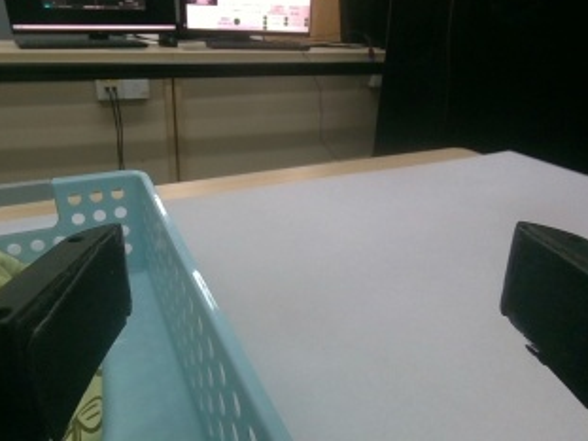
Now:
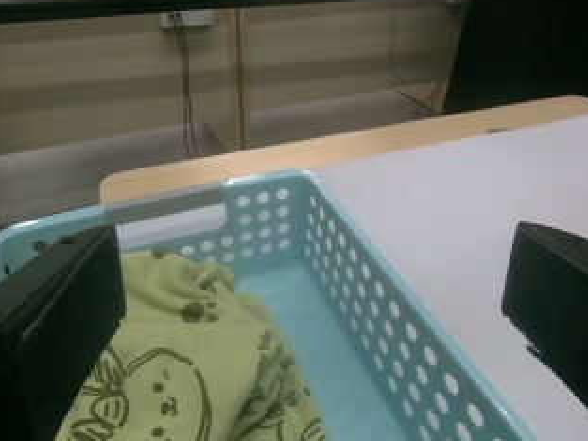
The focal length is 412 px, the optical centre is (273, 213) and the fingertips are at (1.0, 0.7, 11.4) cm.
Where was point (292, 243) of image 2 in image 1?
[134, 248]
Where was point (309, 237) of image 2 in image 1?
[146, 240]
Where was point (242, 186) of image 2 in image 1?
[73, 183]
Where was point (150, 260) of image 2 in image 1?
out of view
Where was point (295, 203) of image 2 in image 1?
[133, 204]
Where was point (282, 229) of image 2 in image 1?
[121, 232]
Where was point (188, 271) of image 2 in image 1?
[6, 267]
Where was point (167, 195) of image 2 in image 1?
out of view
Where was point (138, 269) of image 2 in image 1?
out of view
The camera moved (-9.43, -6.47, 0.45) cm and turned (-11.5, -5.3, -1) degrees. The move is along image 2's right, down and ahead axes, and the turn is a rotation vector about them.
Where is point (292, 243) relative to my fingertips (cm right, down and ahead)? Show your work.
Match in image 1: (134, 248)
Lens distortion: small
Corrected for the turn = (134, 248) rotated by (11.5, 5.3, 1) degrees = (175, 163)
Shift in x = 175 - 292 = -117 px
Pixels from centre = 175 - 273 = -98 px
Depth = (focal length * move right - pixels from centre * move ahead) / shift = (412 * (-9.43) - (-98) * 0.45) / (-117) = (-3885.16 - (-44.1)) / (-117) = -3841.06 / (-117) = 32.8 cm
Right of the camera = (x - centre x) * depth / focal length = (292 - 273) * 32.8 / 412 = 1.5 cm
Down from the camera = (y - centre y) * depth / focal length = (243 - 213) * 32.8 / 412 = 2.4 cm
Offset = (right, down, depth) - fingertips = (1.5, 2.4, 32.8) - (1.0, 0.7, 11.4) = (0.5, 1.7, 21.4) cm
Between the fingers? no
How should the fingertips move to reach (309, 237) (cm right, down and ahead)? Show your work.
Match in image 1: (146, 240)
Lens distortion: small
Corrected for the turn = (146, 240) rotated by (11.5, 5.3, 1) degrees = (186, 155)
Shift in x = 186 - 309 = -123 px
Pixels from centre = 186 - 273 = -87 px
Depth = (focal length * move right - pixels from centre * move ahead) / shift = (412 * (-9.43) - (-87) * 0.45) / (-123) = (-3885.16 - (-39.15)) / (-123) = -3846.01 / (-123) = 31.3 cm
Right of the camera = (x - centre x) * depth / focal length = (309 - 273) * 31.3 / 412 = 2.7 cm
Down from the camera = (y - centre y) * depth / focal length = (237 - 213) * 31.3 / 412 = 1.8 cm
Offset = (right, down, depth) - fingertips = (2.7, 1.8, 31.3) - (1.0, 0.7, 11.4) = (1.7, 1.1, 19.9) cm
Between the fingers? no
